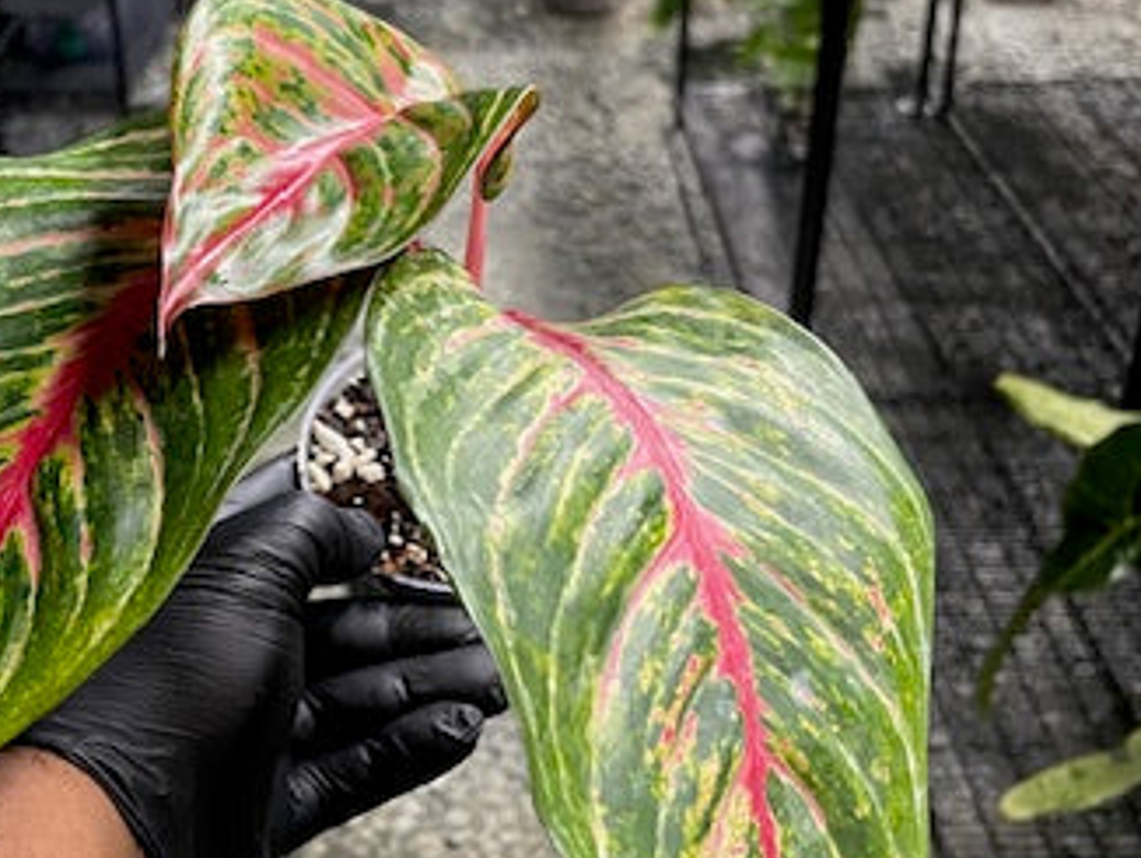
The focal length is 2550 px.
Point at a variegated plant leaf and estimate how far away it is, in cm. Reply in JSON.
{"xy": [691, 635], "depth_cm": 61.7}
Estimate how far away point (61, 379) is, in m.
0.684
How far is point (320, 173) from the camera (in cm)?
66.1
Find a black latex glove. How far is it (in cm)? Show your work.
Location: (267, 712)
Edges: (145, 856), (379, 530)
Size in pixels = √((379 − 145)² + (856 − 530)²) = 401 px
True size ≈ 13.0 cm
Depth = focal length × true size / size in pixels = 2550 × 13.0 / 401 = 82.7 cm
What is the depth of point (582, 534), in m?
0.630
